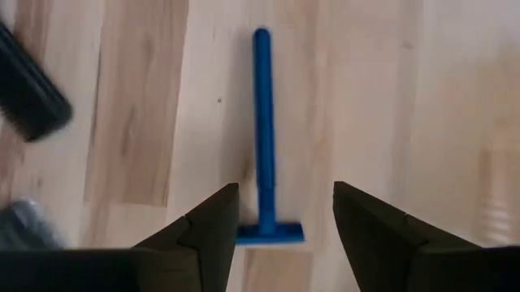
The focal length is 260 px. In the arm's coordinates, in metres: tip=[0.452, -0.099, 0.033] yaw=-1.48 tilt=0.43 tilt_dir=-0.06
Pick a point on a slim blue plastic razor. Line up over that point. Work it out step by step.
Slim blue plastic razor: at (262, 134)
Going straight down, the gripper lands at: (279, 184)
Error right in the image ≈ -0.010 m
Error up in the image ≈ 0.027 m
Image right, in the arm's axes = (cos(yaw), sin(yaw)) = (cos(-1.48), sin(-1.48)) = (0.091, -0.996)
Image up, in the arm's axes = (-sin(yaw), cos(yaw)) = (0.996, 0.091)
Move = error right × image right + error up × image up = -0.010 × (0.091, -0.996) + 0.027 × (0.996, 0.091) = (0.026, 0.012) m
Target = tip + move = (0.452, -0.099) + (0.026, 0.012) = (0.478, -0.087) m
Distance to move = √(0.026² + 0.012²) = 0.029 m
Lined up before the move (within 0.02 m)? 0.029 ≥ 0.02, so no
